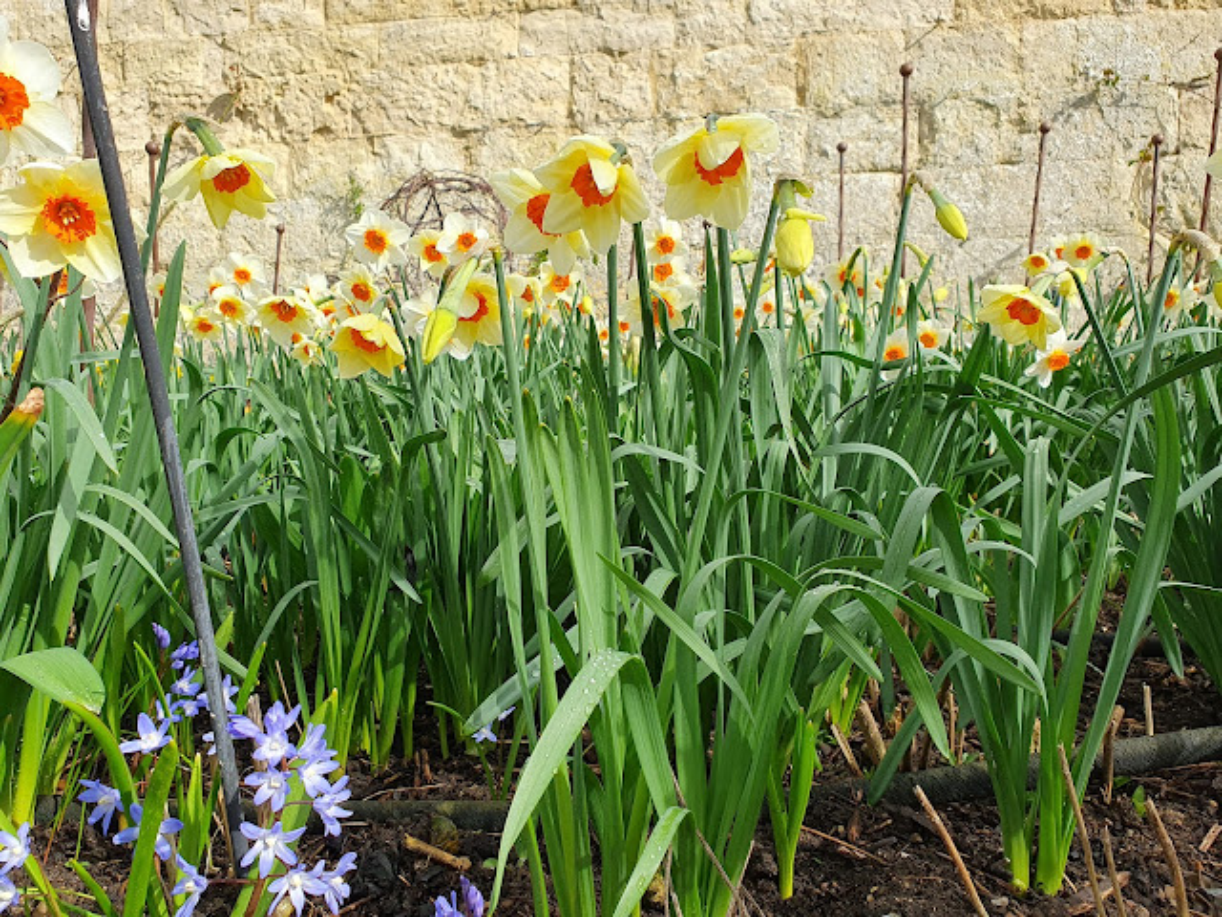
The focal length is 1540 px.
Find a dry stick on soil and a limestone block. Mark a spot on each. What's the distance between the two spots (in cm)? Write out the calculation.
Dry stick on soil: pixel (1110, 751), depth ≈ 101.4 cm
Limestone block: pixel (728, 81), depth ≈ 357.8 cm
Gap in the image plane ≈ 106.8 cm
Depth gap = 357.8 − 101.4 = 256.4 cm
Straight-line distance = √(gap in the image plane² + depth gap²) = √(106.8² + 256.4²) = 277.8 cm
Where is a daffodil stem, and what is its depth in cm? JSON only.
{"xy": [613, 337], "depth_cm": 106.0}
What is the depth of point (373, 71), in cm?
371.3
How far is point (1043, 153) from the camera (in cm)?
346.3
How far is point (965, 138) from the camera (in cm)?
350.9
